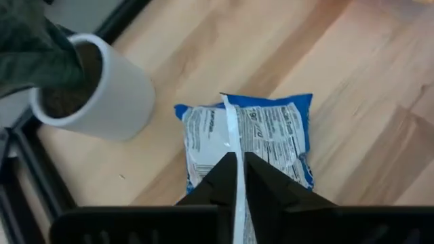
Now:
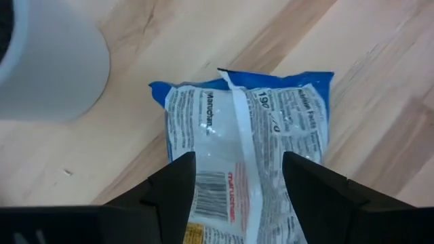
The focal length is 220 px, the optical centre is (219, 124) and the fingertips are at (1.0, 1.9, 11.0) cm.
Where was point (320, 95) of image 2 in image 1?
[298, 110]
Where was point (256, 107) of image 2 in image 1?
[244, 119]
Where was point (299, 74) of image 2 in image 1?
[288, 97]
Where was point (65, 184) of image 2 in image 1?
[120, 185]
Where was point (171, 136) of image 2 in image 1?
[185, 141]
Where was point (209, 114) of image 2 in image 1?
[211, 124]
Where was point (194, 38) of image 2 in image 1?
[212, 77]
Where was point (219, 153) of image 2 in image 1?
[216, 151]
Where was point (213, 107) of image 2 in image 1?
[214, 119]
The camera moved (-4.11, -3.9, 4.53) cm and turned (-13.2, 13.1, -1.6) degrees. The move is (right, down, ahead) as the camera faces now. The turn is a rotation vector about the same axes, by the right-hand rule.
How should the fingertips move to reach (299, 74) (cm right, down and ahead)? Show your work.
In image 1: (288, 97)
Lens distortion: small
Corrected for the turn = (288, 97) rotated by (13.2, -13.1, 1.6) degrees = (239, 47)
Parallax in x = 239 - 299 = -60 px
Pixels from centre = 239 - 219 = 20 px
Depth = (focal length · move right - pixels from centre · move ahead) / parallax = (220 · (-4.11) - 20 · 4.53) / (-60) = (-904.2 - 90.6) / (-60) = -994.8 / (-60) = 16.6 cm
Right of the camera = (x - centre x) · depth / focal length = (299 - 219) · 16.6 / 220 = 6.0 cm
Down from the camera = (y - centre y) · depth / focal length = (74 - 124) · 16.6 / 220 = -3.8 cm
From the fingertips = (right, down, depth) - fingertips = (6.0, -3.8, 16.6) - (1.0, 1.9, 11.0) = (5.0, -5.7, 5.6) cm
Would the fingertips close on that exact spot? no
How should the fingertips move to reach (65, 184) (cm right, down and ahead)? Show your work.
In image 1: (120, 185)
Lens distortion: small
Corrected for the turn = (120, 185) rotated by (13.2, -13.1, 1.6) degrees = (55, 134)
Parallax in y = 134 - 184 = -50 px
Pixels from centre = 134 - 124 = 10 px
Depth = (focal length · move down - pixels from centre · move ahead) / parallax = (220 · (-3.9) - 10 · 4.53) / (-50) = (-858 - 45.3) / (-50) = -903.3 / (-50) = 18.1 cm
Right of the camera = (x - centre x) · depth / focal length = (65 - 219) · 18.1 / 220 = -12.7 cm
Down from the camera = (y - centre y) · depth / focal length = (184 - 124) · 18.1 / 220 = 4.9 cm
From the fingertips = (right, down, depth) - fingertips = (-12.7, 4.9, 18.1) - (1.0, 1.9, 11.0) = (-13.7, 3.0, 7.1) cm
Would the fingertips close on that exact spot? no
